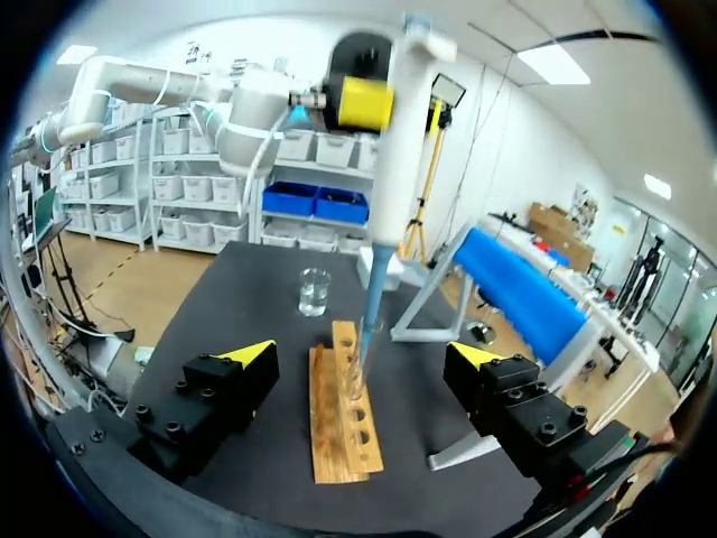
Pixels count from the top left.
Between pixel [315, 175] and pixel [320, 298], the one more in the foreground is pixel [320, 298].
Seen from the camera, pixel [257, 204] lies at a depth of 174.6 cm.
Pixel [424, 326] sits 54.0 cm from the camera.
